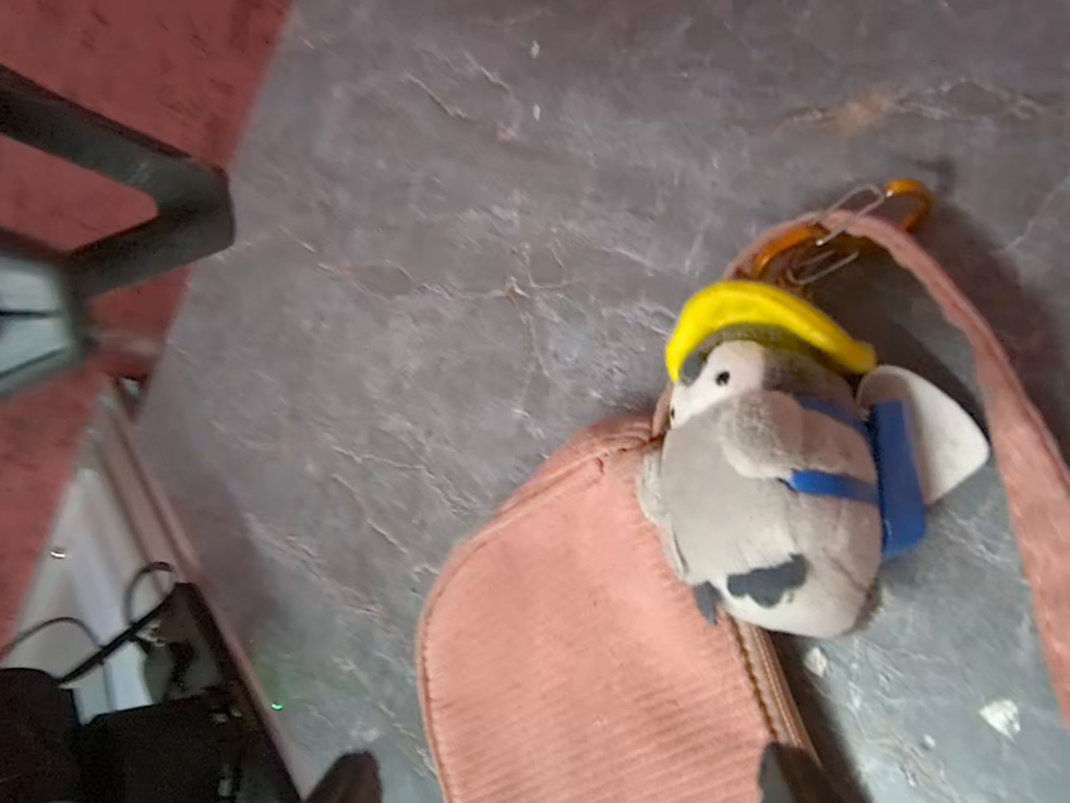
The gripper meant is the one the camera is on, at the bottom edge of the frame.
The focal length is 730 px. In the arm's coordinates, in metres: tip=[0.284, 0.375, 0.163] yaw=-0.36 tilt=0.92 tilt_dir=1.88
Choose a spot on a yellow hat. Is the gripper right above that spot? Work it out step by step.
Yellow hat: pixel (749, 312)
Spot straight below the gripper: (899, 664)
Offset right in the picture ≈ -0.017 m
Offset up in the picture ≈ 0.088 m
Picture right, in the arm's axes = (cos(yaw), sin(yaw)) = (cos(-0.36), sin(-0.36)) = (0.936, -0.352)
Picture up, in the arm's axes = (-sin(yaw), cos(yaw)) = (0.352, 0.936)
Move = offset right × picture right + offset up × picture up = -0.017 × (0.936, -0.352) + 0.088 × (0.352, 0.936) = (0.015, 0.088) m
Goal = tip + move = (0.284, 0.375) + (0.015, 0.088) = (0.299, 0.463) m
Length of the move = √(0.015² + 0.088²) = 0.089 m
Lined up (within 0.02 m)? 0.089 ≥ 0.02, so no
